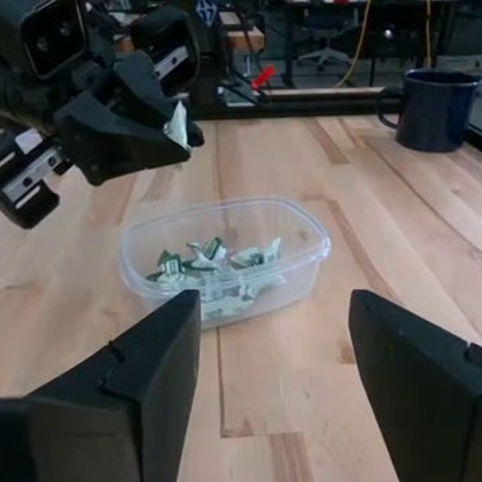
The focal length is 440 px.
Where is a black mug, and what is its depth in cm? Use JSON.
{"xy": [438, 93], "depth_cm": 54.3}
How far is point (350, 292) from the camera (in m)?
0.33
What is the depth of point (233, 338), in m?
0.29
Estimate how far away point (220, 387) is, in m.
0.26
